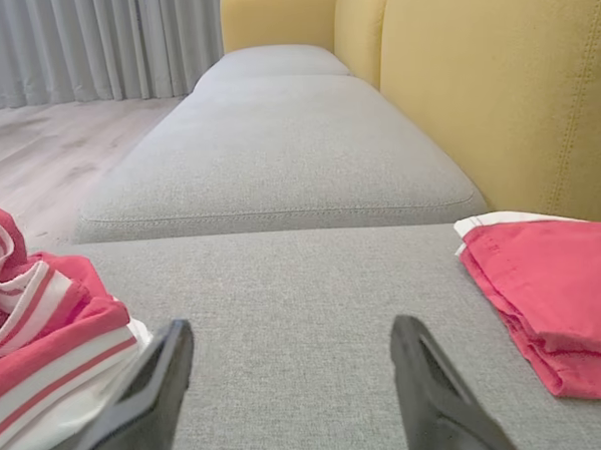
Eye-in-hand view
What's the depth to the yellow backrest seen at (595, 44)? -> Roughly 20.5 in from the viewpoint.
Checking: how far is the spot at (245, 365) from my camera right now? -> The depth is 10.1 in.
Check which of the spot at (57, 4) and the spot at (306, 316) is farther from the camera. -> The spot at (57, 4) is more distant.
